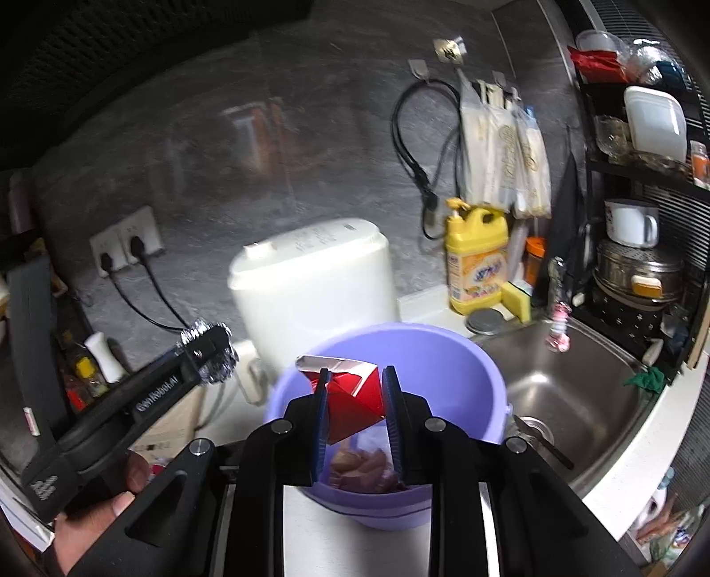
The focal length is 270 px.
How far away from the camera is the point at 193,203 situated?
40.1 cm

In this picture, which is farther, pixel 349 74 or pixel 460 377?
pixel 349 74

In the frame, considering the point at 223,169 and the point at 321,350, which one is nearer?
the point at 321,350

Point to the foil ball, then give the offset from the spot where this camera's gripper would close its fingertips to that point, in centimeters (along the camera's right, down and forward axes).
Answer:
(222, 362), offset (-9.6, 0.5, 4.8)

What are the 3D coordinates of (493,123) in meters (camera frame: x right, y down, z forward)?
(0.268, -0.352, 0.393)

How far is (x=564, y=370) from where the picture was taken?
46.1 cm

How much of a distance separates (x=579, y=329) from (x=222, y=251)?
724 millimetres

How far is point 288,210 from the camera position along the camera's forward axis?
458 millimetres

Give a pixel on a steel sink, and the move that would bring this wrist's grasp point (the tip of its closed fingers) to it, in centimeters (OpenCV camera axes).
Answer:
(577, 391), offset (48.5, 15.3, 29.6)

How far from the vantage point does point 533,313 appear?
500 millimetres

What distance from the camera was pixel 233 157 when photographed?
0.391 m

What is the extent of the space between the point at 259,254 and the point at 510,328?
1.569 ft

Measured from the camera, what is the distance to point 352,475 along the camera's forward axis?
0.217 metres

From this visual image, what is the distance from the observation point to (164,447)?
336mm

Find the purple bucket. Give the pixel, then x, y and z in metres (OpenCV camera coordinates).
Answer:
[448, 342], at (0.092, 0.037, 0.255)

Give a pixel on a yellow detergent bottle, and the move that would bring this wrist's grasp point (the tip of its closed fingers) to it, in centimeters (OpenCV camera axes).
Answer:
(477, 262), offset (24.3, -12.0, 37.3)

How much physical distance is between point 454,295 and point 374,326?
32.9 cm

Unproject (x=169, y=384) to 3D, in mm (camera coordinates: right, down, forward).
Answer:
(-83, 36, 98)

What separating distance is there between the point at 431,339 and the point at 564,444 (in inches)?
16.79

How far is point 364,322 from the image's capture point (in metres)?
0.308

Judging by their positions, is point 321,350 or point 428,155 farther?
point 428,155
